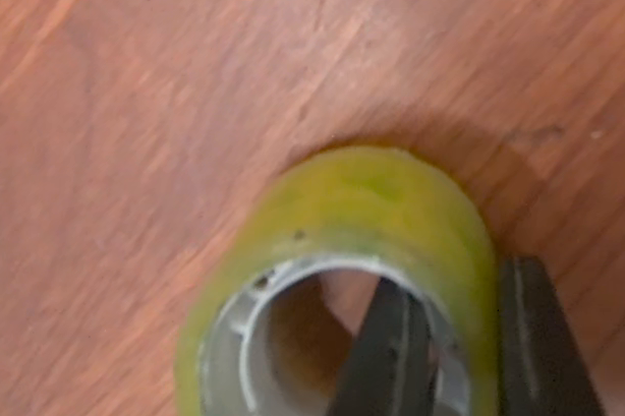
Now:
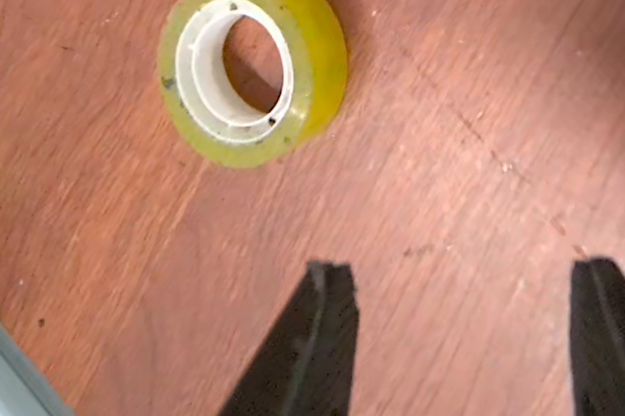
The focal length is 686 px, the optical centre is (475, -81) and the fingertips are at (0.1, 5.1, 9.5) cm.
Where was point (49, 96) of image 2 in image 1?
out of view
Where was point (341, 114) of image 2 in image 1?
out of view
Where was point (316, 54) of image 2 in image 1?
out of view
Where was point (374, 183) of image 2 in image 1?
[465, 7]
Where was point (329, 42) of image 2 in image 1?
out of view
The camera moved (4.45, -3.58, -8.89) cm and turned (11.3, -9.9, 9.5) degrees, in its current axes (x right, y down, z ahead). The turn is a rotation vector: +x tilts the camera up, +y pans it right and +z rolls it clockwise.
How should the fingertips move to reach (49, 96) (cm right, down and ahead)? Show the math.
Same point in image 1: out of view, so can't triangulate
Depth by eye ≈ 21.6 cm
Right of the camera ≈ -13.4 cm
Down from the camera ≈ 5.2 cm
Offset = (right, down, depth) - fingertips = (-13.4, 5.2, 21.6) - (0.1, 5.1, 9.5) = (-13.5, 0.1, 12.1) cm
Between the fingers? no
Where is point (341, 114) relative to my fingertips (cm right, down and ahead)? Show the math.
Same point in image 1: out of view, so can't triangulate
Depth by eye ≈ 18.2 cm
Right of the camera ≈ -3.6 cm
Down from the camera ≈ 4.8 cm
Offset = (right, down, depth) - fingertips = (-3.6, 4.8, 18.2) - (0.1, 5.1, 9.5) = (-3.7, -0.3, 8.7) cm
Between the fingers? no
